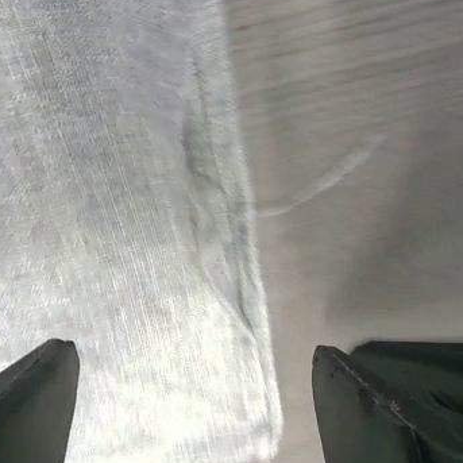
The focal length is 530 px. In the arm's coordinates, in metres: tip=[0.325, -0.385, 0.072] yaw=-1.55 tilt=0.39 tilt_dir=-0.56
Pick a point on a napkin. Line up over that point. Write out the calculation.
Napkin: at (3, 191)
Going straight down, the gripper lands at: (160, 260)
Gap right in the image: about -0.049 m
Gap up in the image: about 0.030 m
Image right, in the arm's axes = (cos(yaw), sin(yaw)) = (cos(-1.55), sin(-1.55)) = (0.021, -1.000)
Image up, in the arm's axes = (-sin(yaw), cos(yaw)) = (1.000, 0.021)
Move = gap right * image right + gap up * image up = -0.049 * (0.021, -1.000) + 0.030 * (1.000, 0.021) = (0.029, 0.050) m
New position = tip + move = (0.325, -0.385) + (0.029, 0.050) = (0.354, -0.335) m
Distance to move = sqrt(0.029^2 + 0.050^2) = 0.058 m
Lined up already (within 0.02 m)? 0.058 >= 0.02, so no
